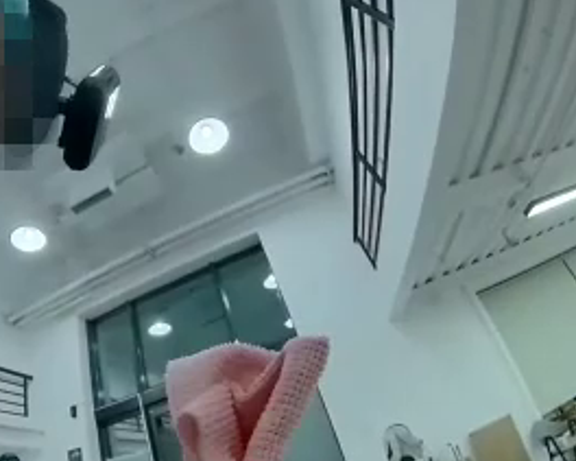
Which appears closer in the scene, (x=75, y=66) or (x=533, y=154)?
(x=533, y=154)

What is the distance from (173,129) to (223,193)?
1.374 m

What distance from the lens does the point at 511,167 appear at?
2.841m

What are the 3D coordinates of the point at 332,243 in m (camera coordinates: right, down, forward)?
(0.675, 0.186, 5.022)

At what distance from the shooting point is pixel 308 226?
5.253 metres

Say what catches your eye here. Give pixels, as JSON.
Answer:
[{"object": "pink cloth", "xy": [245, 400]}]

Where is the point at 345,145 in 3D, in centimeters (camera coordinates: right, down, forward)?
(74.3, -110.3, 434.8)

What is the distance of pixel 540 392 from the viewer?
342.6 cm

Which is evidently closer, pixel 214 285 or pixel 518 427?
pixel 518 427

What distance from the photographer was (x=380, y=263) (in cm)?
384.6

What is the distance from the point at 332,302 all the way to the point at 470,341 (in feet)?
6.306

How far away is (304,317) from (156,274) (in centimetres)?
251.2

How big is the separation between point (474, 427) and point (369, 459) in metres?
1.359

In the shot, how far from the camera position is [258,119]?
539.2 centimetres

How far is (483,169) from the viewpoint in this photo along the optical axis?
2789 millimetres

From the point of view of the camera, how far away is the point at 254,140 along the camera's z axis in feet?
18.343

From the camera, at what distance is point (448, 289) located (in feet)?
14.502

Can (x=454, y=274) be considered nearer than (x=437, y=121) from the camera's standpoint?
No
